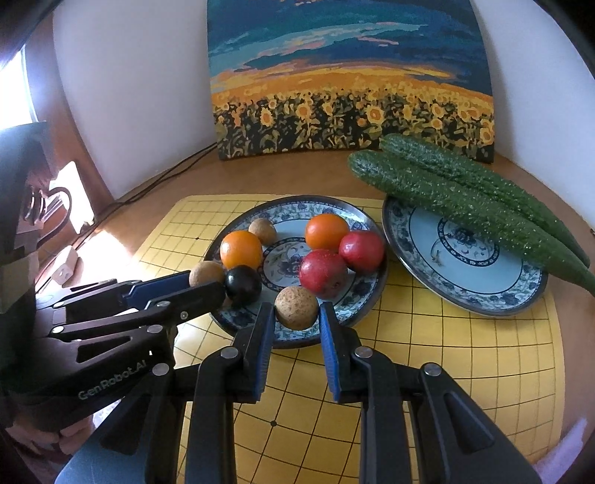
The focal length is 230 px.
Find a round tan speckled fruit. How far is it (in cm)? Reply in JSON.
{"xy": [296, 307], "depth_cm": 11.3}
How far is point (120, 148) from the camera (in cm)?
35.0
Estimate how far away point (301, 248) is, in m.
0.192
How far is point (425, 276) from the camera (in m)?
0.142
